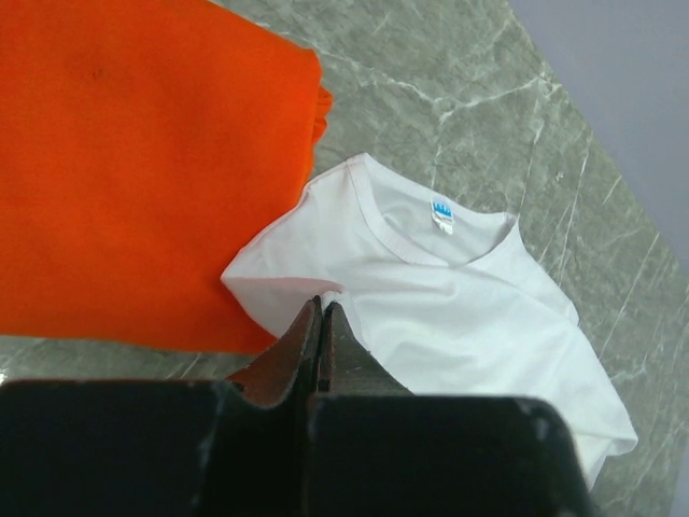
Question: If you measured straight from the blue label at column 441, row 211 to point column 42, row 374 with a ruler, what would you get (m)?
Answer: About 0.311 m

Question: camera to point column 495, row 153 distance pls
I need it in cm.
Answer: About 41.6 cm

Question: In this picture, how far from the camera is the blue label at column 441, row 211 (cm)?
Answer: About 37.7 cm

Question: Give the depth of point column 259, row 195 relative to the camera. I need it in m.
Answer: About 0.253 m

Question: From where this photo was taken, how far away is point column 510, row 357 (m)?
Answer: About 0.399 m

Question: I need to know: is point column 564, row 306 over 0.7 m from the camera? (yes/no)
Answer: No

